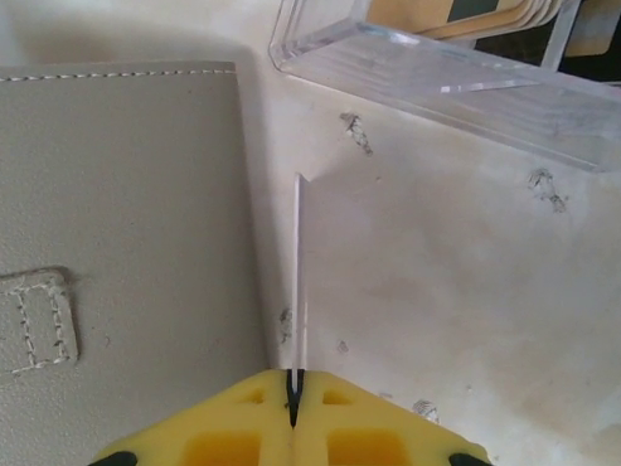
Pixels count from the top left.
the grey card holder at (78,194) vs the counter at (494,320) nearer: grey card holder
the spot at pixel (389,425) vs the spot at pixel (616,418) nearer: spot at pixel (389,425)
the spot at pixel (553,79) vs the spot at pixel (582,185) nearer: spot at pixel (553,79)
